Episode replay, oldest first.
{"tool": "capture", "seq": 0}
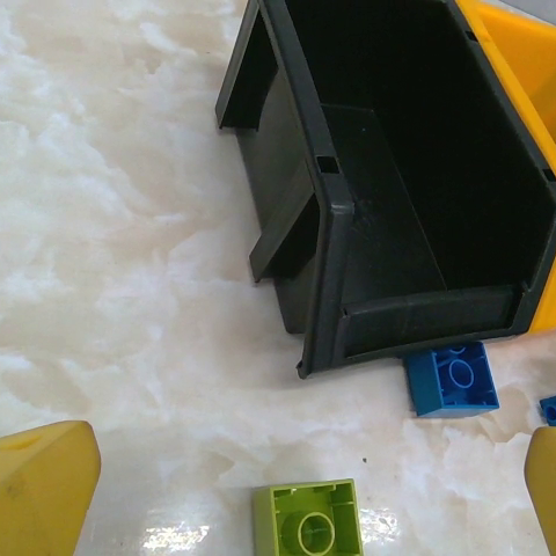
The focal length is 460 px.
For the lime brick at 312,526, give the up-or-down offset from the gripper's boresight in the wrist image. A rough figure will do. 7 centimetres down.
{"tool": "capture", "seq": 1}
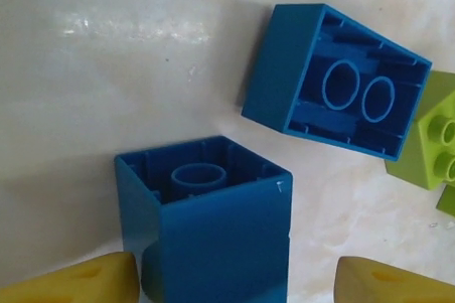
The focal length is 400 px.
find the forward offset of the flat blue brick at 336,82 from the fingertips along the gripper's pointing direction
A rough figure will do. 3 centimetres.
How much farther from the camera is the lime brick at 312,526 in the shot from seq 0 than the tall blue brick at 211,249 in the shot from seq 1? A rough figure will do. 8 centimetres.
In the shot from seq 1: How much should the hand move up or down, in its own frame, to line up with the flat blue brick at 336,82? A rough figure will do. 4 centimetres up.
